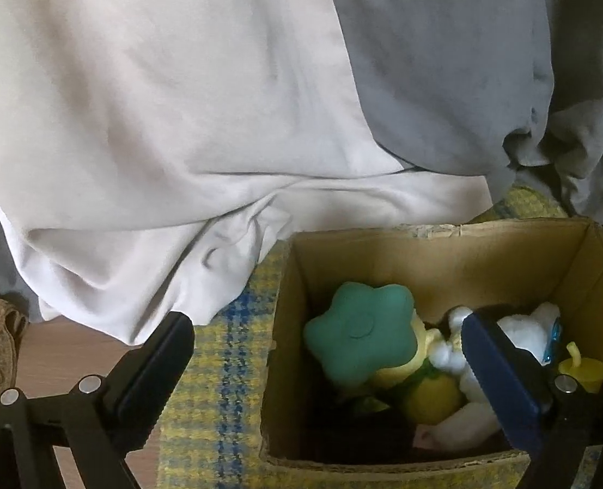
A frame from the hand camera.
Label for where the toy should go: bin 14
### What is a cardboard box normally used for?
Storing or carrying things

### Estimate depth: the yellow plush toy seen at x=427, y=395.
Looks like 8.7 inches.

### How far away does point x=79, y=331 sit from the point where this was shot?
It's 15.6 inches away.

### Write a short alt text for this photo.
A gripper reaches over an open cardboard box of plush toys on a plaid cloth.

### Find the real distance, not the image one, between point x=543, y=171 and the yellow plush toy seen at x=427, y=395.
It's about 15.5 inches.

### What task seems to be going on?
A gripper seems to be picking up or putting away soft toys in a box.

### Tell me the distance between the open cardboard box seen at x=440, y=253 and the teal flower cushion seen at x=361, y=338.
About 3.2 inches apart.

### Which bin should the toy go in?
Bin 14

